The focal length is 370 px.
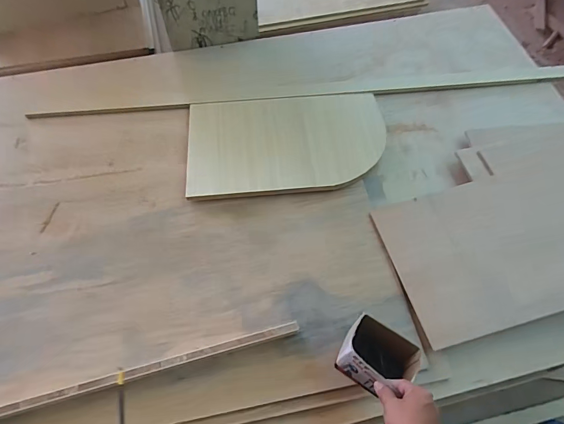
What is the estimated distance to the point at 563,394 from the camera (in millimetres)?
1223

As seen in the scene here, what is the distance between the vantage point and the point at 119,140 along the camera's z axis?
1.090m

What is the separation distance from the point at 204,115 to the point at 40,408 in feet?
2.672

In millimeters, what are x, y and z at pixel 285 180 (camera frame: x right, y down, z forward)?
(9, -84, 994)

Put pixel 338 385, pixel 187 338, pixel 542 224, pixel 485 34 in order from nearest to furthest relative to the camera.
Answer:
pixel 338 385 < pixel 187 338 < pixel 542 224 < pixel 485 34

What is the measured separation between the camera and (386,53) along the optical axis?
127.4 cm

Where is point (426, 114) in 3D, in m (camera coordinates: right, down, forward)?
(0.452, -0.303, 1.155)

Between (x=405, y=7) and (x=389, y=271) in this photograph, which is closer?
(x=389, y=271)

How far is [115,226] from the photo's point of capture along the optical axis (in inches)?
37.44

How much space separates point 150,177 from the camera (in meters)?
1.021

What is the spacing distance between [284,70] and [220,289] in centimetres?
84.1

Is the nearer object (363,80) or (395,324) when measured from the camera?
(395,324)

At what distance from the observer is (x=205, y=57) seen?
127.6 cm

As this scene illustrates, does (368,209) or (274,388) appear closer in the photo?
(274,388)

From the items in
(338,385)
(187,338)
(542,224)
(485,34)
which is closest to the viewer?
(338,385)

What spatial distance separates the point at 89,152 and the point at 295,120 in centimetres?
61.2

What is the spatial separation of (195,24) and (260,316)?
95.5 centimetres

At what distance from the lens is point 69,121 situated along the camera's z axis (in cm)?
115.2

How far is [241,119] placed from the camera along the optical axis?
109.3cm

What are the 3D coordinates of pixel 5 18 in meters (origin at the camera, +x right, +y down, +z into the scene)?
(-1.318, -0.919, 1.764)

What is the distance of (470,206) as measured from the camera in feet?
3.154

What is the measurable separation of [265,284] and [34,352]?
51.7 centimetres

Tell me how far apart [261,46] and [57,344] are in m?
1.089
